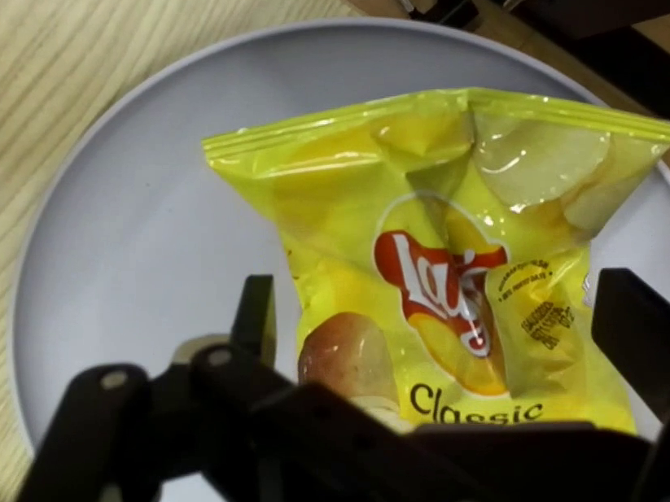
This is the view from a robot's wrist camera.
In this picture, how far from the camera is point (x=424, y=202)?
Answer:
17.1 centimeters
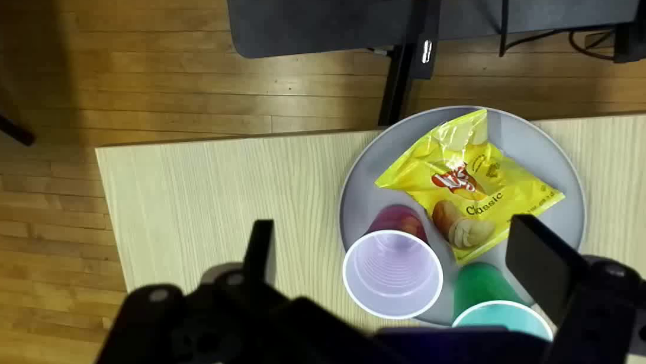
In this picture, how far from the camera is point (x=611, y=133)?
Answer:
45.0 centimeters
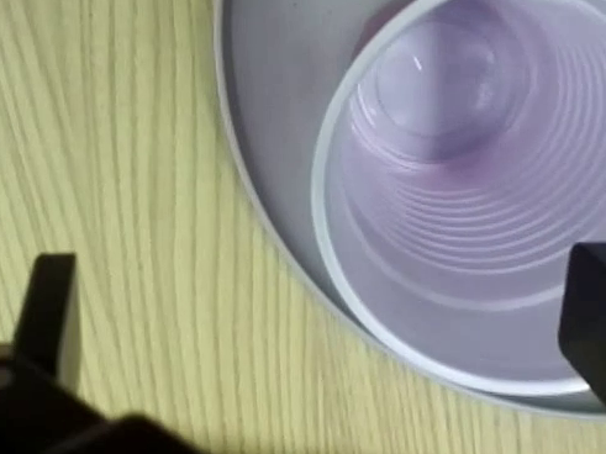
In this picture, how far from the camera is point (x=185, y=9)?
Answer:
29.3 centimeters
